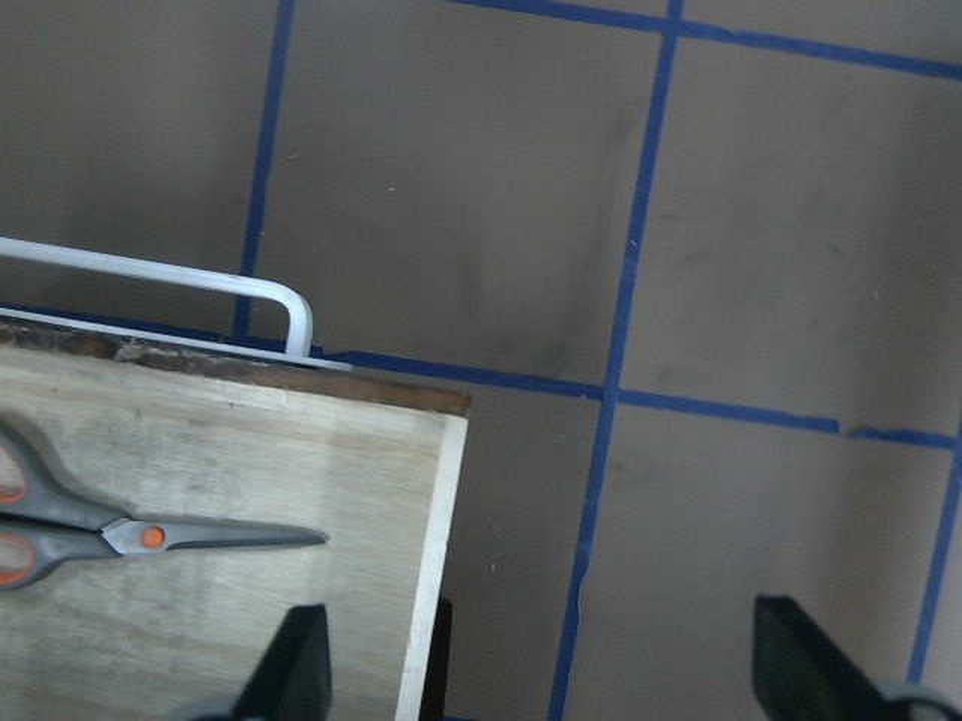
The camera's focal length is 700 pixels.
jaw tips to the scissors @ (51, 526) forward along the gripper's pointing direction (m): 0.163
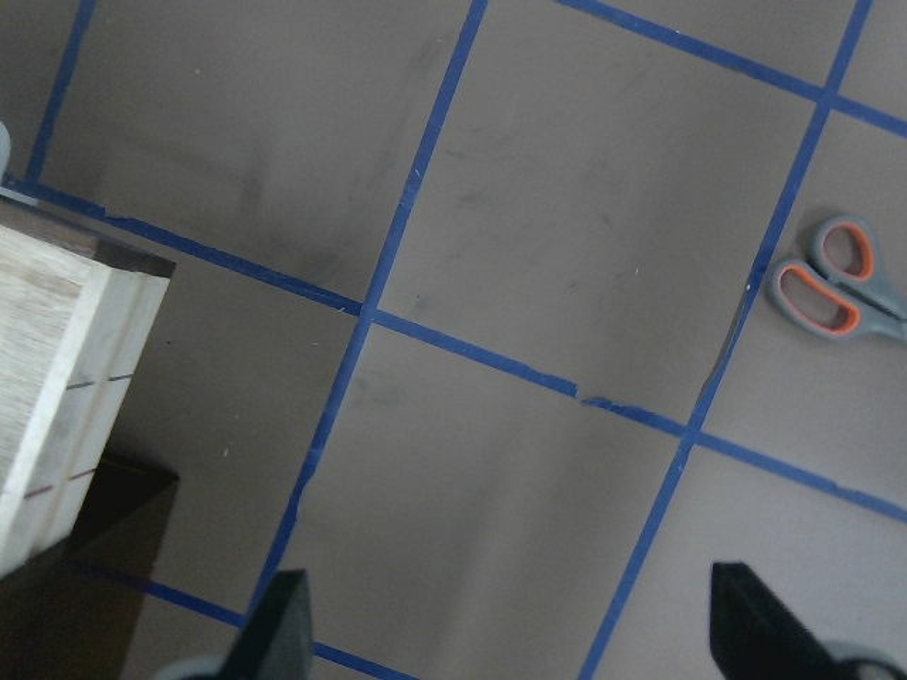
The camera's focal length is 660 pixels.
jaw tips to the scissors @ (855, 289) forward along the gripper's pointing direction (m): 0.282
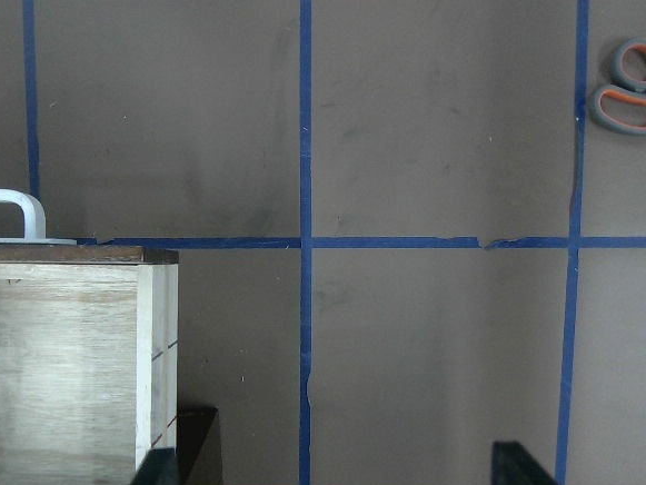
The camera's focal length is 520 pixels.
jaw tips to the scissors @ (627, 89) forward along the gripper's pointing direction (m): 0.299
